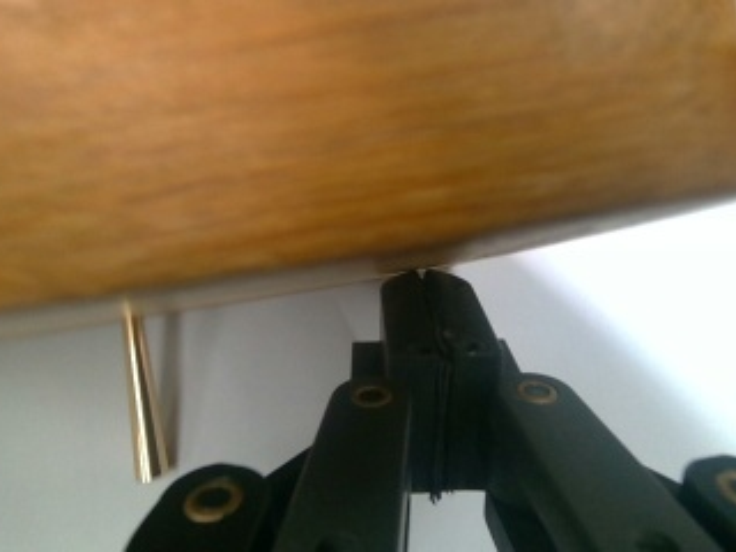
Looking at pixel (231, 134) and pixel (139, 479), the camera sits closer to pixel (231, 134).
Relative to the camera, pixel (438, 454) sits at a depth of 3 inches.
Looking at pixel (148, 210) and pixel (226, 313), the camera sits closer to pixel (148, 210).
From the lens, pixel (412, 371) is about 3 inches away.
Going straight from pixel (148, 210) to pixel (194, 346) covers 4 inches.
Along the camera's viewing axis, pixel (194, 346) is 6 inches out.
